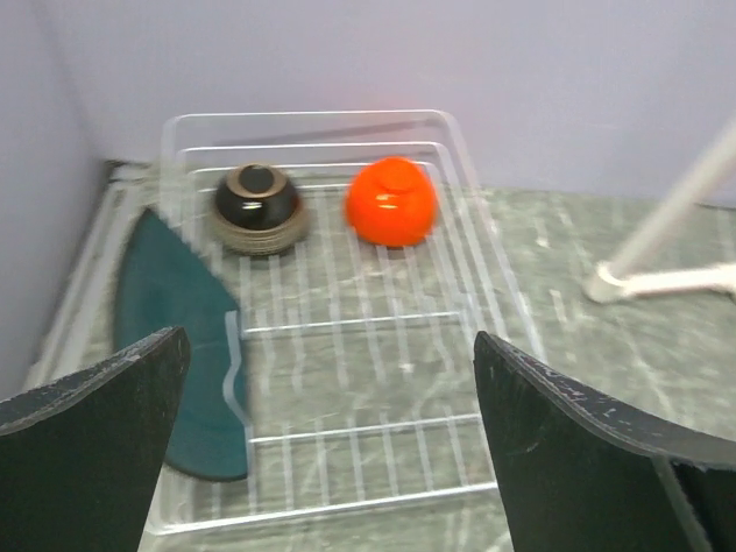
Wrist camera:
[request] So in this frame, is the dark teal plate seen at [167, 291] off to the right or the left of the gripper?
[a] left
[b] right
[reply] [a]
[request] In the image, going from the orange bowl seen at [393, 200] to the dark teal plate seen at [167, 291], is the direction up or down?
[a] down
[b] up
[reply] [a]
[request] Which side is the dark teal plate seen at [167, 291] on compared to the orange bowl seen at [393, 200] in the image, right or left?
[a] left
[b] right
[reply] [a]
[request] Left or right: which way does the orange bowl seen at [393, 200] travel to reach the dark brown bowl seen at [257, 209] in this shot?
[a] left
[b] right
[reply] [a]
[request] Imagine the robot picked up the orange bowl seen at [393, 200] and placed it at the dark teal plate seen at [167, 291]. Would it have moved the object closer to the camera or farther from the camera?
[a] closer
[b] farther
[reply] [a]
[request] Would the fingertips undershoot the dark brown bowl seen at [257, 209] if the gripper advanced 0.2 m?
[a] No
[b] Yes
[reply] [b]
